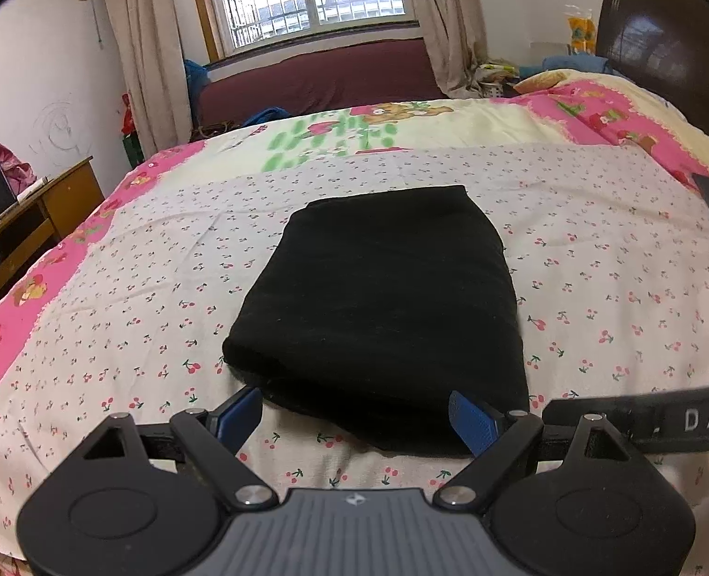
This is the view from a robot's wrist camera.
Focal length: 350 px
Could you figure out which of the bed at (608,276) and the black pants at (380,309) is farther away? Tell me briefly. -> The farther one is the bed.
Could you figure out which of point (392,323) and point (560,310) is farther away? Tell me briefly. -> The farther one is point (560,310).
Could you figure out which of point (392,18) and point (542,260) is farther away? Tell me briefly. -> The farther one is point (392,18).
